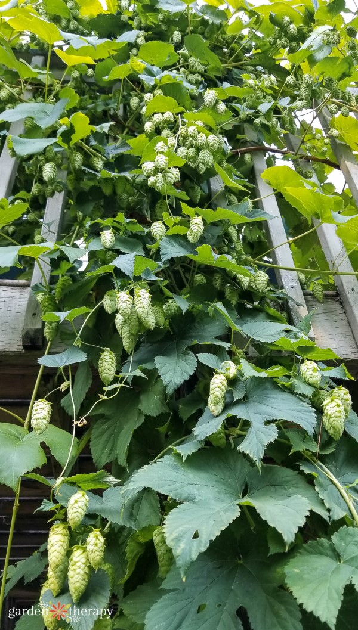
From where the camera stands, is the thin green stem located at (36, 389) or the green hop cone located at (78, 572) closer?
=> The green hop cone.
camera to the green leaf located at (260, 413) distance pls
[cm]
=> 62.4 cm.
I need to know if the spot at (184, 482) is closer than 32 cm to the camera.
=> No.
